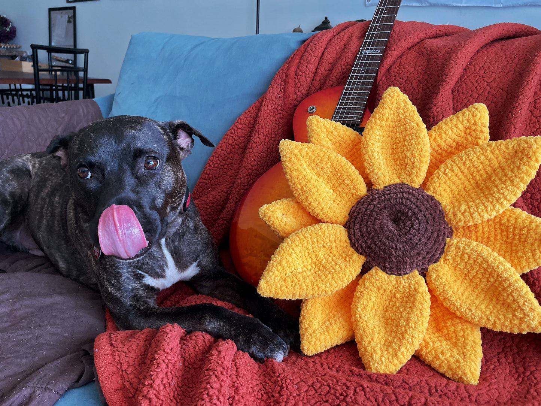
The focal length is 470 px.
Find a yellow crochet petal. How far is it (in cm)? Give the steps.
Pixel: (389, 318)
Opposite edges: (380, 371), (396, 276)
Apparent size = √((396 - 380)² + (371 - 276)²) = 96 px
Real size ≈ 15.5 cm
Distance from the camera = focal length · real size / apparent size = 470 · 15.5 / 96 = 75.9 cm
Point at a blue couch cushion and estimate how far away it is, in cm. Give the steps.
Pixel: (199, 81)
Opposite edges: (113, 102), (309, 36)
Apparent size = √((309 - 113)² + (102 - 36)²) = 207 px
Real size ≈ 58.9 cm
Distance from the camera = focal length · real size / apparent size = 470 · 58.9 / 207 = 133.7 cm
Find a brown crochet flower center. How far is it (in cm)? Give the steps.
Pixel: (398, 229)
Opposite edges: (347, 219), (450, 236)
Apparent size = √((450 - 347)² + (236 - 219)²) = 104 px
Real size ≈ 16.9 cm
Distance from the camera = focal length · real size / apparent size = 470 · 16.9 / 104 = 76.4 cm
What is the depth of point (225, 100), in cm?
127.6
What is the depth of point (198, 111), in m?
1.31
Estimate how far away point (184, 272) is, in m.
1.07
